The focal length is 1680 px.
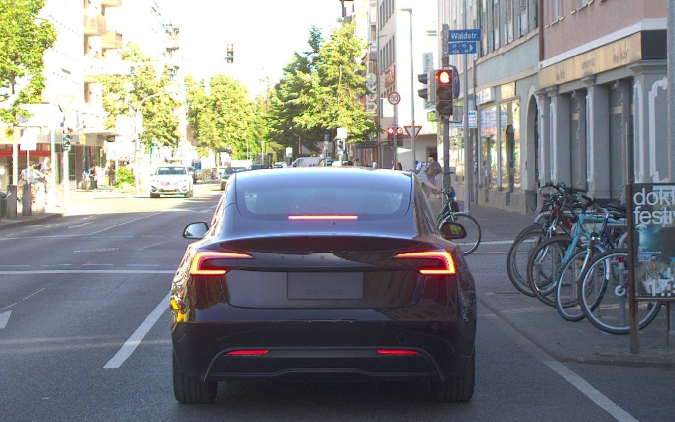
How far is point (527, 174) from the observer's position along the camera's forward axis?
173ft

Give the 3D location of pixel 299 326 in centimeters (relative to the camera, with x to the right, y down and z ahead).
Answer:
(-21, 65, 948)

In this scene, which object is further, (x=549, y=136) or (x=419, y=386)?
(x=549, y=136)

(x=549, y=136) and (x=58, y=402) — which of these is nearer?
(x=58, y=402)

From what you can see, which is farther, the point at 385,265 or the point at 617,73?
the point at 617,73

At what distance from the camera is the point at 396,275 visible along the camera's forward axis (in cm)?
950

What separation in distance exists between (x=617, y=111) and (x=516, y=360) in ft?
79.8

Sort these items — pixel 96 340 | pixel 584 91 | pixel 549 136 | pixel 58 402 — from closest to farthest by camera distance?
1. pixel 58 402
2. pixel 96 340
3. pixel 584 91
4. pixel 549 136

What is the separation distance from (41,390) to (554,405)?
3.38 m

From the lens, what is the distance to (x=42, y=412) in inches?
398

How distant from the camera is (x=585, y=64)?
128 ft

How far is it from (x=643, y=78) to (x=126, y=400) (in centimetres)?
2493

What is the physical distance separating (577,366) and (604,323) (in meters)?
2.22

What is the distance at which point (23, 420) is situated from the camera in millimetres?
9820

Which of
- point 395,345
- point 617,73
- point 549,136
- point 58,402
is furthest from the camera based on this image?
point 549,136

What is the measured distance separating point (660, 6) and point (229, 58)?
127 ft

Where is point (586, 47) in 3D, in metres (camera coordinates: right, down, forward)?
(5.81, -3.78, 39.28)

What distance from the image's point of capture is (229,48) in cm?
6830

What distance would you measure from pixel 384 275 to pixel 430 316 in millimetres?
363

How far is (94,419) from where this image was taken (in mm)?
9820

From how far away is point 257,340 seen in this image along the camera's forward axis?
952cm

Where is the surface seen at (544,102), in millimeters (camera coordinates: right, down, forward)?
(5711, -2963, 46541)

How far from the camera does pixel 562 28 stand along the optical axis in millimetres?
43045
